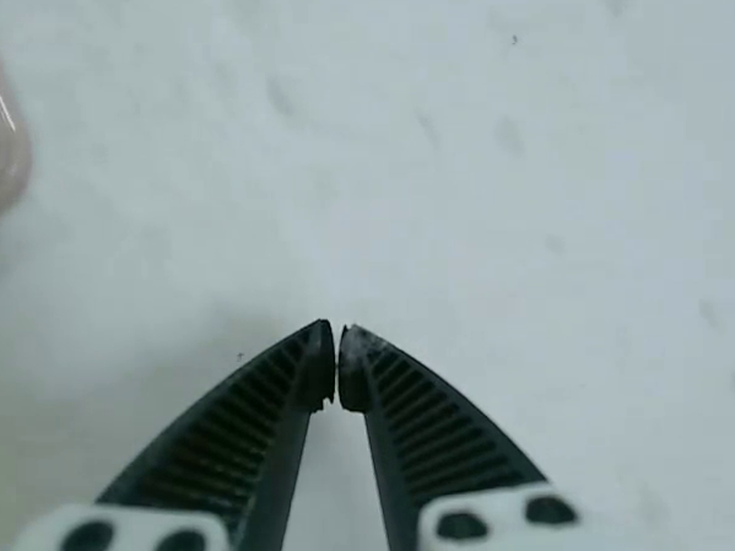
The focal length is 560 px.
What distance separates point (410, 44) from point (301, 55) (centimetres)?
3.5 cm

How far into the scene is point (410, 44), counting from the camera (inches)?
7.0 in

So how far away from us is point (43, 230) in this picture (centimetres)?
16.5 cm

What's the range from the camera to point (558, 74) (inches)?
7.3 in

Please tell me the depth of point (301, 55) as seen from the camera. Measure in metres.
0.177 m

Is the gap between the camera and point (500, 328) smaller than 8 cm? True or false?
False

